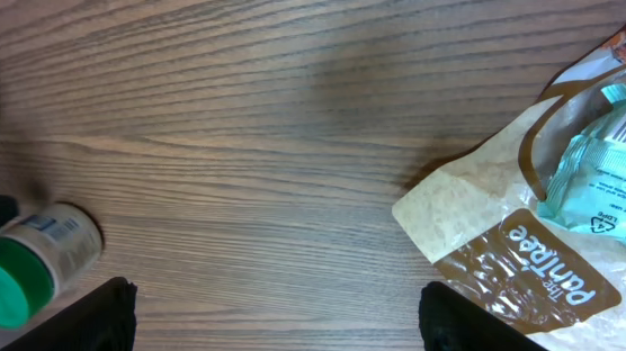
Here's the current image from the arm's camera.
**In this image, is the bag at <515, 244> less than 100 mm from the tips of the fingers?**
No

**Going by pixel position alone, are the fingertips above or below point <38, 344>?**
In the image, the fingertips are above point <38, 344>.

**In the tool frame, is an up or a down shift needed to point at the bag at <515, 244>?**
It's down in the gripper's frame.

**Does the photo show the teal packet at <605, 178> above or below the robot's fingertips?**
In the photo, the teal packet at <605, 178> is above the robot's fingertips.

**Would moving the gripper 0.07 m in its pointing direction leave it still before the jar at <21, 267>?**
Yes

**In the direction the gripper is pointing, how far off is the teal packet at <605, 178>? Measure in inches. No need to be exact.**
The teal packet at <605, 178> is 3 in ahead.

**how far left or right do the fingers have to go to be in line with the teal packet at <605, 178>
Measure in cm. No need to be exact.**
My estimate is 15 cm right.

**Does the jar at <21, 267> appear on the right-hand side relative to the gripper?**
No

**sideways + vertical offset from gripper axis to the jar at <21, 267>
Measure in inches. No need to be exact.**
You'd move 7 in left and 4 in down.

